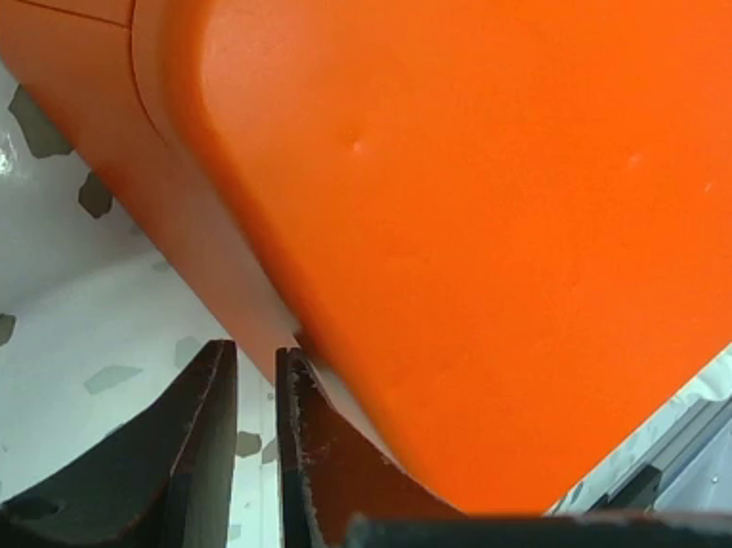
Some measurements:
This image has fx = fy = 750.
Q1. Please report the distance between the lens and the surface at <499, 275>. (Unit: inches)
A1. About 6.0 inches

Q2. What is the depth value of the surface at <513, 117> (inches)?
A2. About 5.4 inches

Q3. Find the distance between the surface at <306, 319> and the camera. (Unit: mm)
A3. About 128 millimeters

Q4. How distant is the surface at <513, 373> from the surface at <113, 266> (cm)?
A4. About 9.3 centimeters

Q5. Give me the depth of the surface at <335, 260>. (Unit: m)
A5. About 0.123 meters

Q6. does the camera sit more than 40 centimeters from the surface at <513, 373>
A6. No

